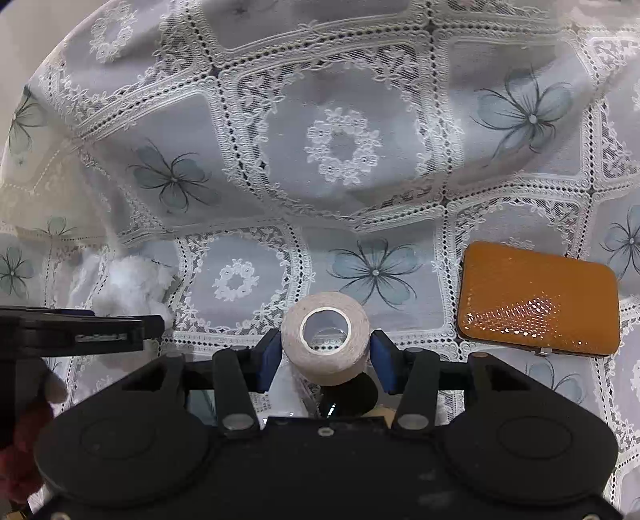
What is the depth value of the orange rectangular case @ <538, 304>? 18.1cm
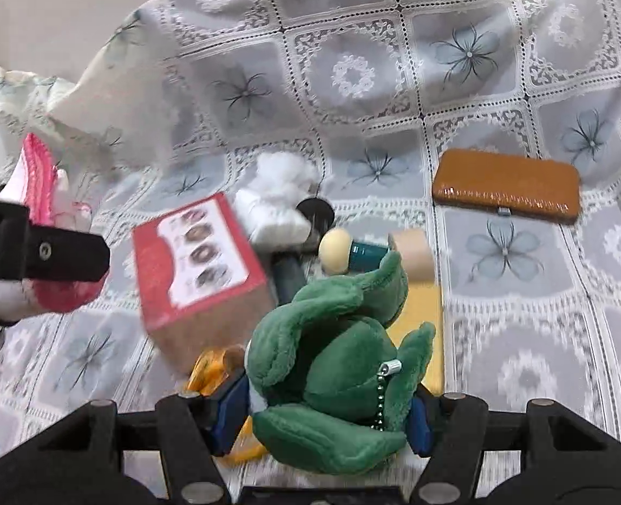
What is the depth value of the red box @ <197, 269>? 30.0cm
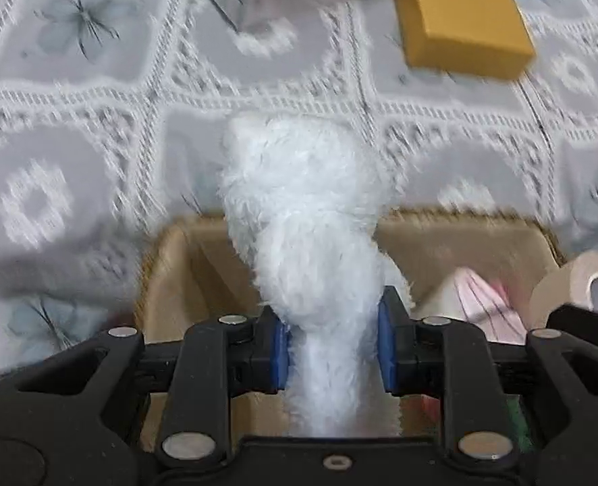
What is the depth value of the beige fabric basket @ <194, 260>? 25.5cm
